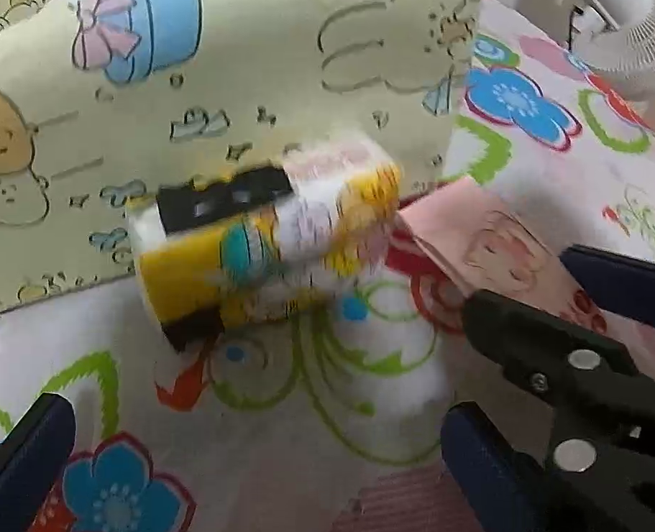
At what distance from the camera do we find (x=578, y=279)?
13.2 centimetres

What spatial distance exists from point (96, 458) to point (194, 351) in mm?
46

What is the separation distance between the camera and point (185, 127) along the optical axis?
0.10 meters

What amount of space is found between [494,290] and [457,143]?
0.342 ft

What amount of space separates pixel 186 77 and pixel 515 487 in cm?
10.8

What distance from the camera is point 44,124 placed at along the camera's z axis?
0.258 feet

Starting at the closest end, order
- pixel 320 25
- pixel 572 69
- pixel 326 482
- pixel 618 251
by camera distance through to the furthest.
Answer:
pixel 320 25, pixel 326 482, pixel 618 251, pixel 572 69

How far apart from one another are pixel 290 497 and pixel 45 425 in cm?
6.8

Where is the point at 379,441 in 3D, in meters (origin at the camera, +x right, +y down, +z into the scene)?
(0.017, 0.051, 0.123)

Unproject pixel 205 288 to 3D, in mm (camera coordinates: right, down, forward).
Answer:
(-30, 6, 107)

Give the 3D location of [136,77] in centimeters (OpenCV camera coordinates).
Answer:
(-3.9, -4.1, 8.1)

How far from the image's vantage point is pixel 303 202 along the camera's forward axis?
107mm

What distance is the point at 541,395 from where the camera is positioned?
3.53 inches

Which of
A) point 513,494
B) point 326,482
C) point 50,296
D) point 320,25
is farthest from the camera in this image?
point 50,296

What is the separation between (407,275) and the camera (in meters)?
0.16

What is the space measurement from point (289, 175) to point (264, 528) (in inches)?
3.76

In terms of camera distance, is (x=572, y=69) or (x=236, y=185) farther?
(x=572, y=69)

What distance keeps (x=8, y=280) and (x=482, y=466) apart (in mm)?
142

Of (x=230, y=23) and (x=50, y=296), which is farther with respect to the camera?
(x=50, y=296)

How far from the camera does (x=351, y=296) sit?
0.15 meters

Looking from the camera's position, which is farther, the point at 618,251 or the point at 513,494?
the point at 618,251

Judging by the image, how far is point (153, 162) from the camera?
0.341 feet

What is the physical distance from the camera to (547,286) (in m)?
0.13
